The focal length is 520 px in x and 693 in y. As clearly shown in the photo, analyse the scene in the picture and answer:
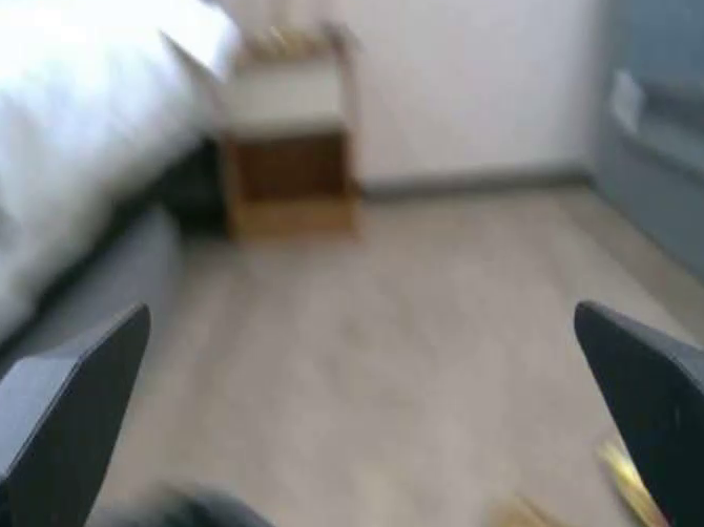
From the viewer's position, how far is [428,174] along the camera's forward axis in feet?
6.31

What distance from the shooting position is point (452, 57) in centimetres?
182.2

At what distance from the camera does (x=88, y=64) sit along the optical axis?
842mm

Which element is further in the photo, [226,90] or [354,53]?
[354,53]

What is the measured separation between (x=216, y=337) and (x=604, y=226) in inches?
45.22

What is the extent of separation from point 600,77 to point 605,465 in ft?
4.30

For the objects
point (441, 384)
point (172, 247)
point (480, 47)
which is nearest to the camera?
point (441, 384)

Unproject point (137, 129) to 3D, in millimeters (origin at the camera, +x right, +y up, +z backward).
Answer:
(-418, 195, -985)

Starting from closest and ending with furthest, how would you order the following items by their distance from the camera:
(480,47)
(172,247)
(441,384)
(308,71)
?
1. (441,384)
2. (172,247)
3. (308,71)
4. (480,47)

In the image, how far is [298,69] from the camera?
1.51 m

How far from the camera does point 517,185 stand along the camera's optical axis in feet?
6.32

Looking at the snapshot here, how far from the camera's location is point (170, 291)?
1.28 metres

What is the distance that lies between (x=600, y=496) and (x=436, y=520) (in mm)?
228

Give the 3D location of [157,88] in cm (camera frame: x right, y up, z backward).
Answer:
(-42.3, 28.3, -110.4)

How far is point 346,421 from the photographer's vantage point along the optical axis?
88.4 centimetres

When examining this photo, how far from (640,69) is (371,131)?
845 millimetres

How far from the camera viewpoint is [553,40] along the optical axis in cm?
180.0

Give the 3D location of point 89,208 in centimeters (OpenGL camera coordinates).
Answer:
(-43.6, 6.9, -83.0)

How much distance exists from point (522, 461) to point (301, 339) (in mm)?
516

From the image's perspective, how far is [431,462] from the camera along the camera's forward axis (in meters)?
0.79

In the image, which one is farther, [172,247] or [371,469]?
[172,247]

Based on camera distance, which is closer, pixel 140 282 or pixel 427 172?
pixel 140 282

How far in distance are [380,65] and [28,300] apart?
1.39m
